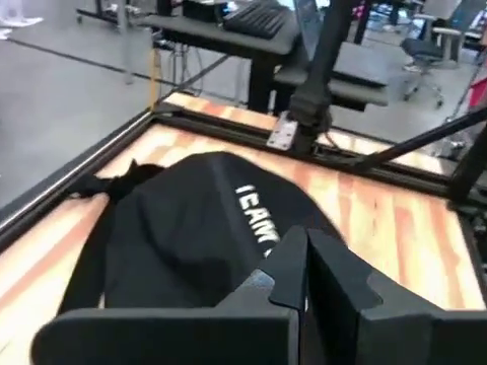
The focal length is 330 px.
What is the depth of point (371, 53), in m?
1.336
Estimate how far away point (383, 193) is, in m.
0.750
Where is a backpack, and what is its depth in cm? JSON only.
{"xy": [184, 233], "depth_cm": 41.1}
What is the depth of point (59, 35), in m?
3.649
